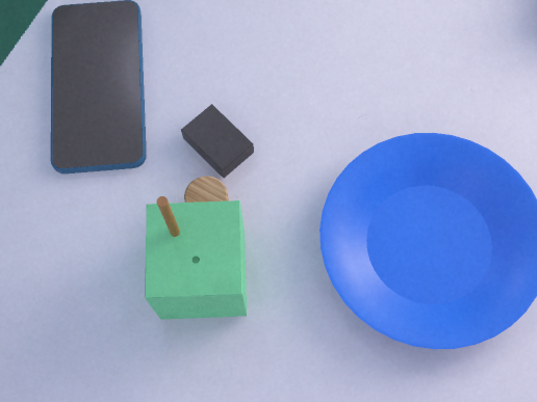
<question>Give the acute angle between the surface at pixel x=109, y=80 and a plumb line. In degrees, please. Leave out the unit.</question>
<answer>90</answer>
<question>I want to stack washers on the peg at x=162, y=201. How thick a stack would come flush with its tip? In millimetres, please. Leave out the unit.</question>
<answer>58</answer>
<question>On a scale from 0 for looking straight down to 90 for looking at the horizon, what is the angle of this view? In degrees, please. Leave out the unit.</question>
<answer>21</answer>
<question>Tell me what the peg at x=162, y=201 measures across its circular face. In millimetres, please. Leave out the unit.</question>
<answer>7</answer>
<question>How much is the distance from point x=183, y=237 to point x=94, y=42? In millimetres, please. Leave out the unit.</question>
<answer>225</answer>
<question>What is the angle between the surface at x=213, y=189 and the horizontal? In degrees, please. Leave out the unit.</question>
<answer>0</answer>
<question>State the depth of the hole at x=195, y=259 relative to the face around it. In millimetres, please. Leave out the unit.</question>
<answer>3</answer>
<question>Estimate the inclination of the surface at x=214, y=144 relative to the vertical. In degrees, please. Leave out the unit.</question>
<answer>90</answer>
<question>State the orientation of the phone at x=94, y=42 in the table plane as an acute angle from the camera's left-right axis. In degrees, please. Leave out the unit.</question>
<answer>85</answer>
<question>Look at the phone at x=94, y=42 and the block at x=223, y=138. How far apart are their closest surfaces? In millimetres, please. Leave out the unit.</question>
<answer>31</answer>
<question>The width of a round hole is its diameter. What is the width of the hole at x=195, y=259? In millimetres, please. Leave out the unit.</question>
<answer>5</answer>
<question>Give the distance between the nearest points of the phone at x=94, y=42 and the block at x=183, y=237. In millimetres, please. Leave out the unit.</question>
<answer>62</answer>
